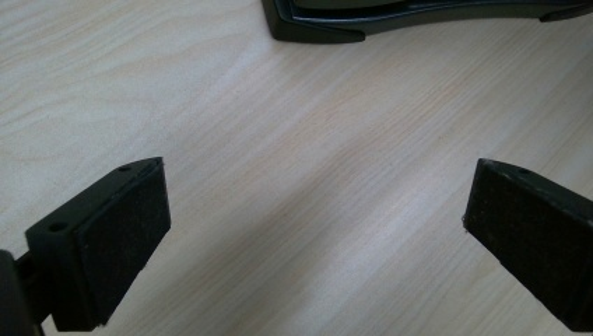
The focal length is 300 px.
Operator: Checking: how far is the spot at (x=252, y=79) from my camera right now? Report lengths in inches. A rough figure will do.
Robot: 6 inches, roughly.
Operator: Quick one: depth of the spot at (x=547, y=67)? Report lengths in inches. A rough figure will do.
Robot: 8 inches, roughly.
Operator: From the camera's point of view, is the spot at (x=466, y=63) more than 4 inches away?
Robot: Yep.
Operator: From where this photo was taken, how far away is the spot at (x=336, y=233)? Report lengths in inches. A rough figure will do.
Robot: That's 6 inches.
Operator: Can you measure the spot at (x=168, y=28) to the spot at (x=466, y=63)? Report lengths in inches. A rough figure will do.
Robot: About 7 inches.
